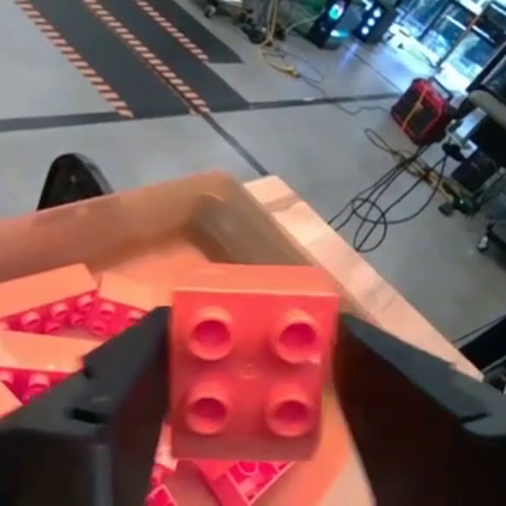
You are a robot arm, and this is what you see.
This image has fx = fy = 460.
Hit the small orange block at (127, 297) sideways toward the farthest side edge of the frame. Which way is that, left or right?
right
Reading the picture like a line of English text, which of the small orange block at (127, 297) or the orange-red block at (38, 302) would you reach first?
the orange-red block
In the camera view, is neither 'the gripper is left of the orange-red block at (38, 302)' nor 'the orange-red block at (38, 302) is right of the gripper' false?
no
